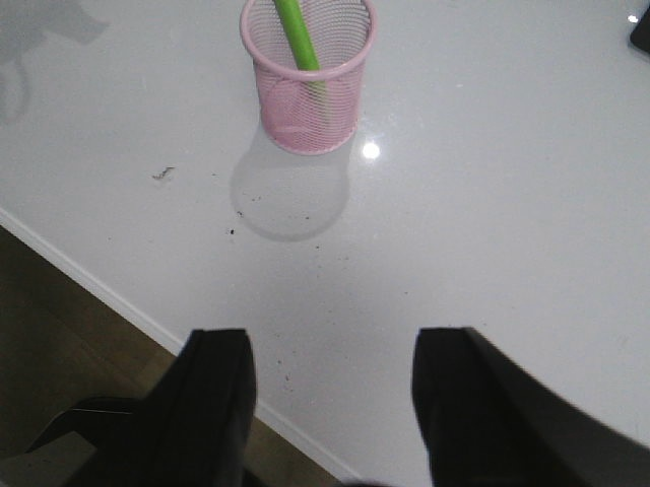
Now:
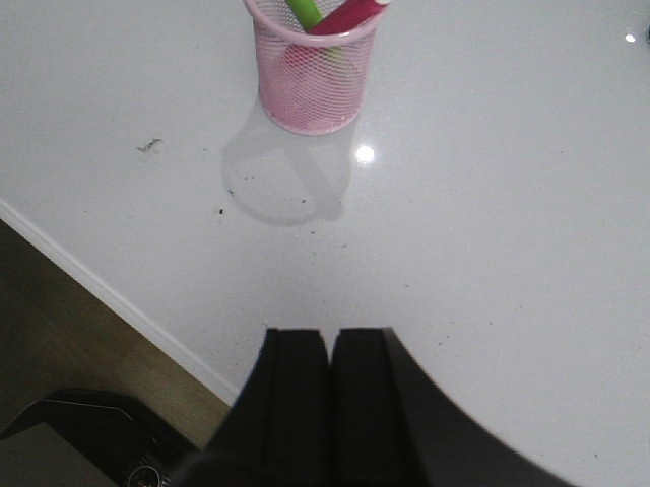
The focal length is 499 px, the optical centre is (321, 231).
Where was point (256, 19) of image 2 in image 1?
[255, 58]
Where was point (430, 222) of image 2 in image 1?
[425, 232]
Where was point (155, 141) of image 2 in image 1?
[169, 169]
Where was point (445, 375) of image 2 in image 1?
hidden
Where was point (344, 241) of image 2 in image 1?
[346, 254]
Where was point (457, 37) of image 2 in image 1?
[445, 53]
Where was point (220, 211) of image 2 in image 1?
[231, 231]
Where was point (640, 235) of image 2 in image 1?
[624, 235]
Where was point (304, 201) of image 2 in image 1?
[307, 217]
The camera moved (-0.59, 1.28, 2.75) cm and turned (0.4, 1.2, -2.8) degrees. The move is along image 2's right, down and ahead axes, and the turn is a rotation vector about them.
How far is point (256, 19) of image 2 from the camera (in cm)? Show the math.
Match in image 1: (255, 58)
Lens distortion: small
With the camera's turn undone = (255, 58) rotated by (-0.4, -1.2, 2.8) degrees = (253, 58)
Shift in y = 58 − 19 = 39 px
Pixels from centre = 58 − 231 = -173 px
Depth = (focal length × move down − pixels from centre × move ahead) / shift = (499 × 1.28 − (-173) × 2.75) / 39 = (638.72 − (-475.75)) / 39 = 1114.47 / 39 = 28.6 cm
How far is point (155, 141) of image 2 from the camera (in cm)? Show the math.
Match in image 1: (169, 169)
Lens distortion: small
With the camera's turn undone = (169, 169) rotated by (-0.4, -1.2, 2.8) degrees = (161, 164)
Shift in y = 164 − 141 = 23 px
Pixels from centre = 164 − 231 = -67 px
Depth = (focal length × move down − pixels from centre × move ahead) / shift = (499 × 1.28 − (-67) × 2.75) / 23 = (638.72 − (-184.25)) / 23 = 822.97 / 23 = 35.8 cm
